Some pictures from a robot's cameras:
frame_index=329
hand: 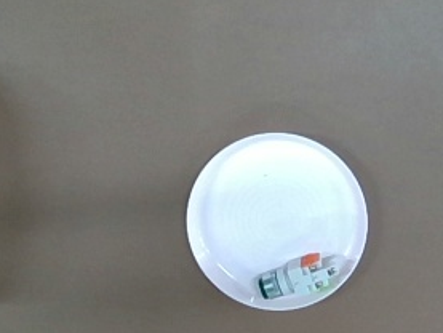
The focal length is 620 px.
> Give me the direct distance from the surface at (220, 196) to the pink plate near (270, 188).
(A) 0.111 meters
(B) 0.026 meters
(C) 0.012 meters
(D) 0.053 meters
(D) 0.053 meters
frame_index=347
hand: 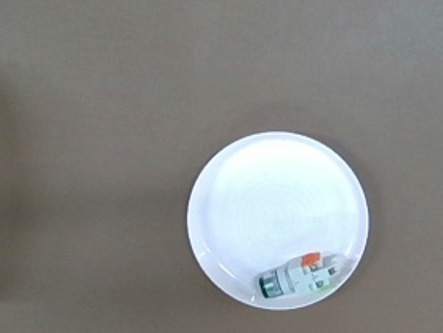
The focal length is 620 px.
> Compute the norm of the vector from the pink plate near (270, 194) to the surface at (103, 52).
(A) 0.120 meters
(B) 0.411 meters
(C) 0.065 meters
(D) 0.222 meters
(D) 0.222 meters
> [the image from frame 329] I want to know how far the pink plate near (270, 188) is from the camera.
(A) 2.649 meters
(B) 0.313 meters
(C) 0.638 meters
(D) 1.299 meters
(C) 0.638 meters
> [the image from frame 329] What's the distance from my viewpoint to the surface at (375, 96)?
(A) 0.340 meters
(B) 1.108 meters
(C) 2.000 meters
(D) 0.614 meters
(D) 0.614 meters
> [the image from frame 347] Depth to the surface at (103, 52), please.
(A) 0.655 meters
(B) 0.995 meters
(A) 0.655 meters
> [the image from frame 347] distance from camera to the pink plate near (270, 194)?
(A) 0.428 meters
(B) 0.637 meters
(B) 0.637 meters
